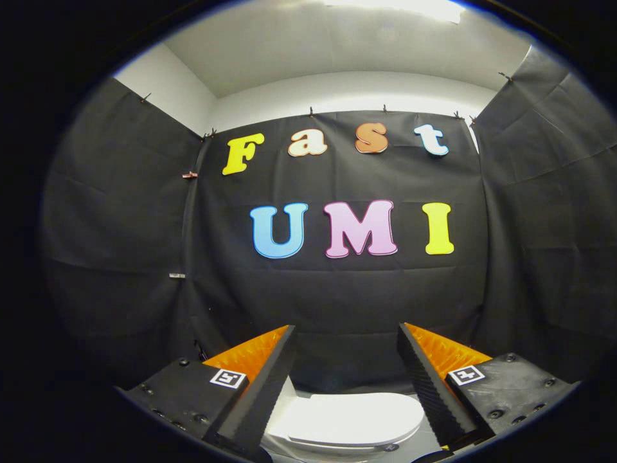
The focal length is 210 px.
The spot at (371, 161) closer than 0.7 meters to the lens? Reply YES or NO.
NO.
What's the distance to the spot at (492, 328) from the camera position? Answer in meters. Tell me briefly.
Somewhere near 0.683 meters.
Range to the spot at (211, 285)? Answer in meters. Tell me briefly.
Depth: 1.146 meters.
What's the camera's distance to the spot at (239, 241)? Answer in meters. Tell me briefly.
It's 1.169 meters away.
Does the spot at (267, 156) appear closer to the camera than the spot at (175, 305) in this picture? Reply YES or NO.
NO.
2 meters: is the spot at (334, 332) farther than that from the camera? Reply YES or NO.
NO.
